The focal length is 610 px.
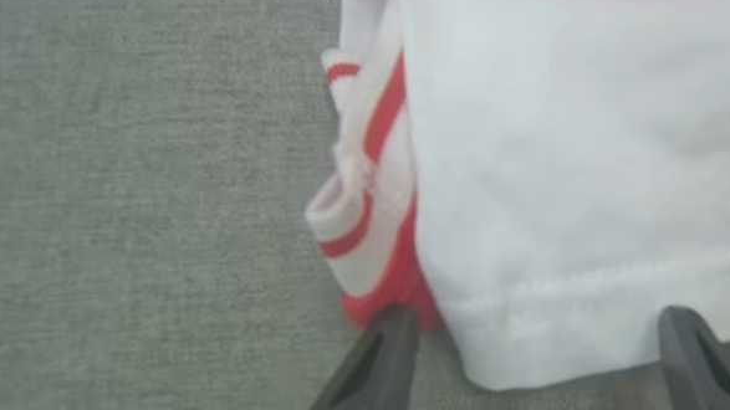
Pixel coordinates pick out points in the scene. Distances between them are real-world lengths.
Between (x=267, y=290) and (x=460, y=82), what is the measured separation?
0.175 feet

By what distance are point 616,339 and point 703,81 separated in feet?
0.175

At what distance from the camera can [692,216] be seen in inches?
4.24

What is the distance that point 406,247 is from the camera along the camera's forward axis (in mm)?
109

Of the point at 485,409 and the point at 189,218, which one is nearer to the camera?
the point at 485,409

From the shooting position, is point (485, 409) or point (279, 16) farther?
point (279, 16)

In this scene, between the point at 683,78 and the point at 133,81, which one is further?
the point at 133,81

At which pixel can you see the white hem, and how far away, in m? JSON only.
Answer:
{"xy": [716, 270], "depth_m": 0.106}

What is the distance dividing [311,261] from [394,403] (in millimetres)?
43

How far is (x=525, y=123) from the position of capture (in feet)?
0.356

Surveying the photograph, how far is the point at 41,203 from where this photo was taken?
0.448ft

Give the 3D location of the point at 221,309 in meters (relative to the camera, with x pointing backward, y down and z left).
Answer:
(-0.121, 0.020, 0.026)

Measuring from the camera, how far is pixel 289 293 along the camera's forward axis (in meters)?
0.122

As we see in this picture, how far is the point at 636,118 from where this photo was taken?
110mm

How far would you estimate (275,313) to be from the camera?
0.395 feet

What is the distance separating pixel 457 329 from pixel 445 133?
35 millimetres

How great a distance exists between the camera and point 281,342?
11.7 centimetres

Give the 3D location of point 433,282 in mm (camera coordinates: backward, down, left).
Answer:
(-107, 14, -12)
